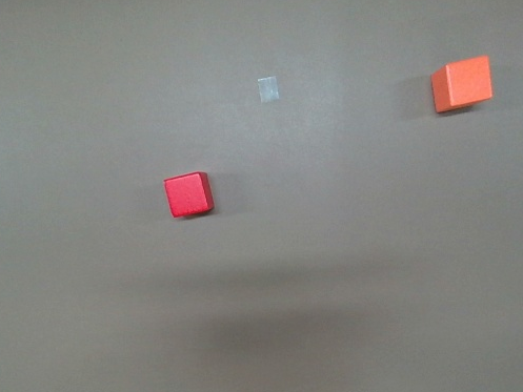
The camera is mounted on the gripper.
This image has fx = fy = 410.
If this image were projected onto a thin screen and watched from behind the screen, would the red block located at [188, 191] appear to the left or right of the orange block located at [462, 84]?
Right.

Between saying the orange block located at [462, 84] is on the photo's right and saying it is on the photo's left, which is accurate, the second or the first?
The first.

